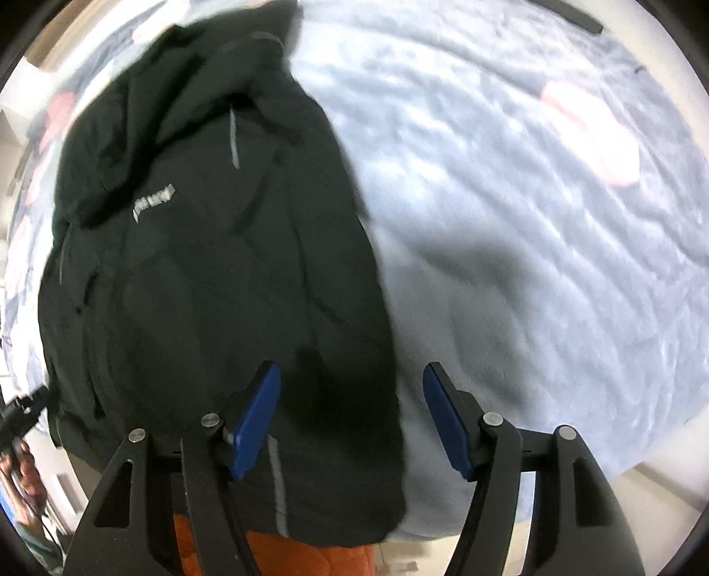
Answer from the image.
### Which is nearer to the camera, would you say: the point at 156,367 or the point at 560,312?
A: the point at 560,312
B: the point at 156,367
A

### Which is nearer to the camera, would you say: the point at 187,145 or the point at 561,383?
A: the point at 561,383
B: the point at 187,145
A

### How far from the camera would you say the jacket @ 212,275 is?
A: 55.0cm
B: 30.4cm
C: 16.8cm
C

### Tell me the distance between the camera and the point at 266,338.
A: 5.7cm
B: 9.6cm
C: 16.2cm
C

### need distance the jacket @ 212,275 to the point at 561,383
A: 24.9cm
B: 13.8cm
A

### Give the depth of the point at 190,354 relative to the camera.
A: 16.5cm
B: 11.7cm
A

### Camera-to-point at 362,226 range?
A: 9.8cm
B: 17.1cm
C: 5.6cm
B

